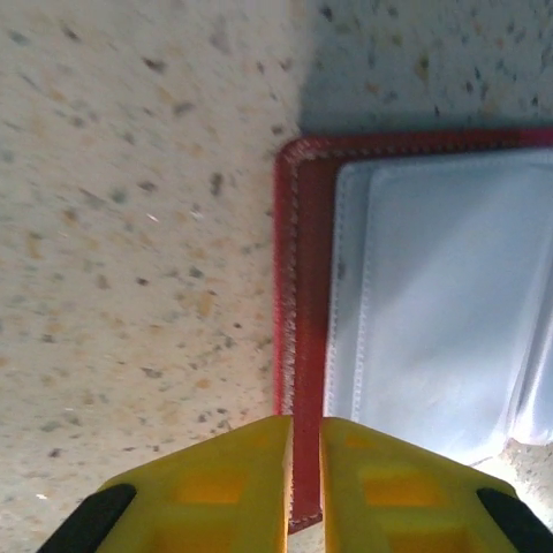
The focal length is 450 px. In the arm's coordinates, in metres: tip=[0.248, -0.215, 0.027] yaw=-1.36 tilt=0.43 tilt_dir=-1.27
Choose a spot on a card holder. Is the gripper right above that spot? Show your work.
Card holder: pixel (449, 300)
Where the gripper would land: (283, 403)
Gap right in the picture ~ 0.040 m
Gap up in the picture ~ 0.021 m
Picture right, in the arm's axes = (cos(yaw), sin(yaw)) = (cos(-1.36), sin(-1.36)) = (0.209, -0.978)
Picture up, in the arm's axes = (-sin(yaw), cos(yaw)) = (0.978, 0.209)
Move = gap right * picture right + gap up * picture up = 0.040 * (0.209, -0.978) + 0.021 * (0.978, 0.209) = (0.029, -0.035) m
New position = tip + move = (0.248, -0.215) + (0.029, -0.035) = (0.277, -0.250) m
Length of the move = sqrt(0.029**2 + (-0.035)**2) = 0.045 m
Lined up (within 0.02 m)? 0.045 >= 0.02, so no
